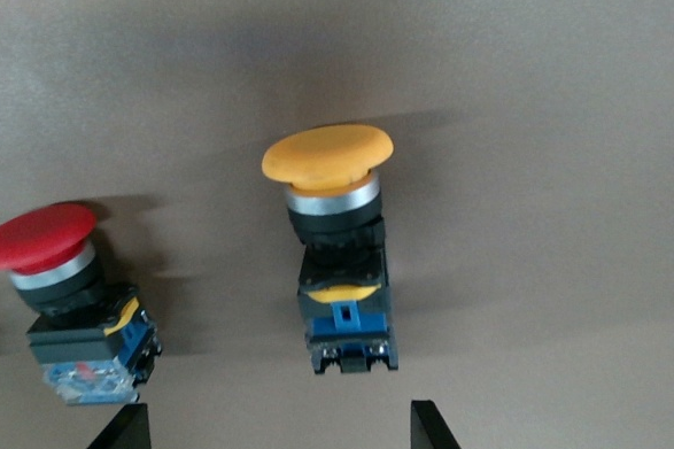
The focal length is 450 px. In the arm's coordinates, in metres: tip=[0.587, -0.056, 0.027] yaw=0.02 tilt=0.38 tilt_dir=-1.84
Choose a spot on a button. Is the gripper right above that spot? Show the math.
Button: at (335, 258)
Where the gripper would land: (292, 346)
Offset right in the picture ≈ 0.019 m
Offset up in the picture ≈ 0.061 m
Picture right, in the arm's axes = (cos(yaw), sin(yaw)) = (cos(0.02), sin(0.02)) = (1.000, 0.020)
Picture up, in the arm's axes = (-sin(yaw), cos(yaw)) = (-0.020, 1.000)
Move = offset right · picture right + offset up · picture up = 0.019 · (1.000, 0.020) + 0.061 · (-0.020, 1.000) = (0.018, 0.061) m
Goal = tip + move = (0.587, -0.056) + (0.018, 0.061) = (0.605, 0.005) m
Distance to move = √(0.018² + 0.061²) = 0.064 m
Lined up (within 0.02 m)? 0.064 ≥ 0.02, so no
